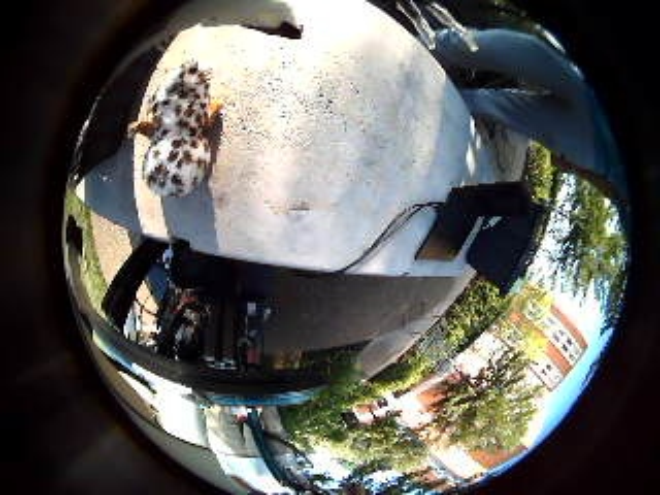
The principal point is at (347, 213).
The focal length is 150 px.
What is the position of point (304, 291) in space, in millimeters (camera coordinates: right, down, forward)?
(-274, 439, 1015)

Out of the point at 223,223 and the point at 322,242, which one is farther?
the point at 322,242

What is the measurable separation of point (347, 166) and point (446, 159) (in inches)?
11.49

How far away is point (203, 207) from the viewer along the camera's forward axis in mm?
185

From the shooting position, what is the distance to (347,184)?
0.27 m

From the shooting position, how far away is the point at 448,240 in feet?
1.64

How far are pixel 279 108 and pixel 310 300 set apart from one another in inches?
45.22

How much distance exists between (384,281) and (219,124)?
57.44 inches

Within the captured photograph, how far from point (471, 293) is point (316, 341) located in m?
3.87

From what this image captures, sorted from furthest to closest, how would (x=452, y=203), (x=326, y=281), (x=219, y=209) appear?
(x=326, y=281) → (x=452, y=203) → (x=219, y=209)

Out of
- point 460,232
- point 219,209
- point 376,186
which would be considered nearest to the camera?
point 219,209

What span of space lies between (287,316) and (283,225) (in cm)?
110.9

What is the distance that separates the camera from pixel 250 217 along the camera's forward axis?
0.23 m

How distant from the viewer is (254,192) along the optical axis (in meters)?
0.21

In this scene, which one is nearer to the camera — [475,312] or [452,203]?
[452,203]

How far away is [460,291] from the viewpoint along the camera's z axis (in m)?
3.13

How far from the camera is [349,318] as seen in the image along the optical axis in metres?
1.40

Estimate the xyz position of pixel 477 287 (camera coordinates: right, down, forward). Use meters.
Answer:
(3.295, 1.466, 2.909)

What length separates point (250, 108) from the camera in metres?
0.15

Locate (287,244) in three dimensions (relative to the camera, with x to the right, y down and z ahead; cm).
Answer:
(-10.3, 3.0, 27.6)

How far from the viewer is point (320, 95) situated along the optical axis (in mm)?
183

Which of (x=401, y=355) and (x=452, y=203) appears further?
(x=401, y=355)

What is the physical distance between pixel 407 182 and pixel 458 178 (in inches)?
9.35
